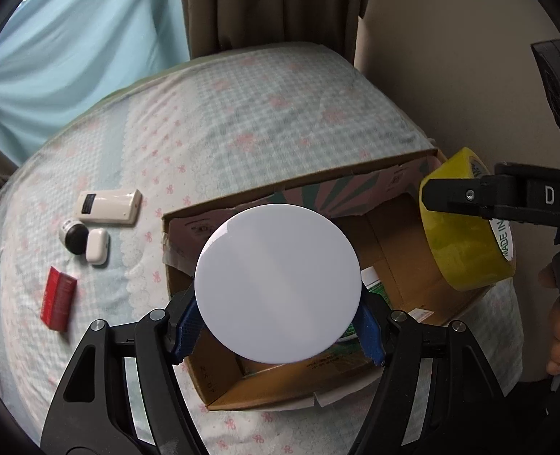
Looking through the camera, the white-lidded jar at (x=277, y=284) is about 0.08 metres away.
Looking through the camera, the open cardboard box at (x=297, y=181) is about 0.20 metres away.
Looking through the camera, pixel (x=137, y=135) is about 0.35 metres away.
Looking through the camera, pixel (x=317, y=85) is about 0.40 metres away.
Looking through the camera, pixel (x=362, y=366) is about 0.14 metres away.
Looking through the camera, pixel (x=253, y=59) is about 0.44 metres away.
